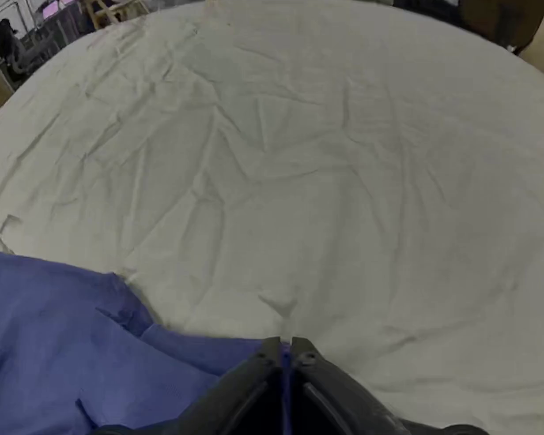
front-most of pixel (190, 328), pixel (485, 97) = pixel (190, 328)
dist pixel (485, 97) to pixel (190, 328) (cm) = 39.0
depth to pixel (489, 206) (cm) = 14.0
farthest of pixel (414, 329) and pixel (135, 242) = pixel (135, 242)
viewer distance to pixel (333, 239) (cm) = 13.9
